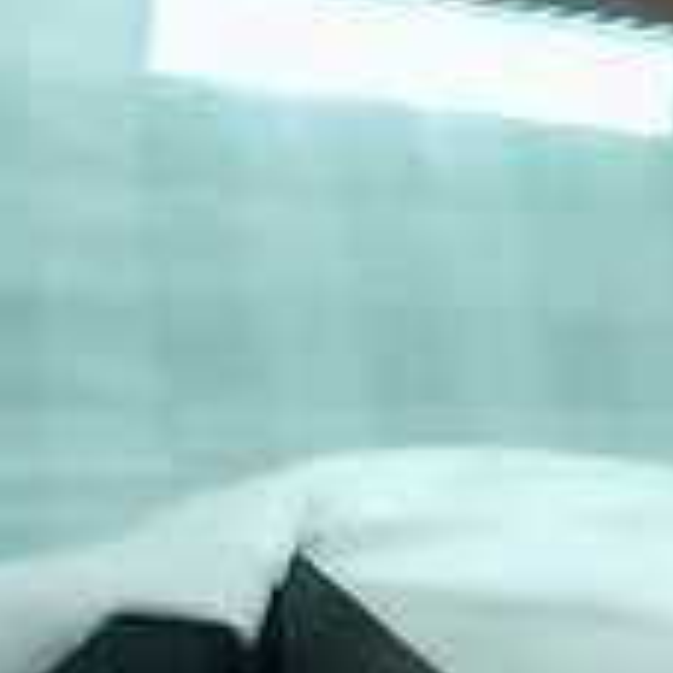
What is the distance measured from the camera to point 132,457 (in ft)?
1.454

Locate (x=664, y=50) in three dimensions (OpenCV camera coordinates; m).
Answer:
(0.139, -0.122, 0.615)

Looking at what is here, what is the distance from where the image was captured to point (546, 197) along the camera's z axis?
0.557 m

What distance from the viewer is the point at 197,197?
48.7 centimetres

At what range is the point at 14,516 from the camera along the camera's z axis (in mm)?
420

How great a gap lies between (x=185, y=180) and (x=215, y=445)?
95 millimetres

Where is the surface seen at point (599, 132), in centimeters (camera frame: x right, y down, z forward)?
(10.6, -8.2, 58.1)

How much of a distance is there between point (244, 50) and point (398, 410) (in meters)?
0.143

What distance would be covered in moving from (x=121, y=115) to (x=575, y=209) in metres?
0.185

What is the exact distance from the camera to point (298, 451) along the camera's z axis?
1.543 ft

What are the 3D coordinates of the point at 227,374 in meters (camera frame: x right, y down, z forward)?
(-0.036, 0.013, 0.468)

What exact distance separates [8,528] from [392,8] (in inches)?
10.22

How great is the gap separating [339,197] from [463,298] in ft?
0.192

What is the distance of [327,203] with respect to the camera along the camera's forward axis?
0.511 m

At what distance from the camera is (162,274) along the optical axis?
0.471m

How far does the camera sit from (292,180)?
507 mm

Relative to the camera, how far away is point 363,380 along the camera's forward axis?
491mm

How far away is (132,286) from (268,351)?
0.167 ft
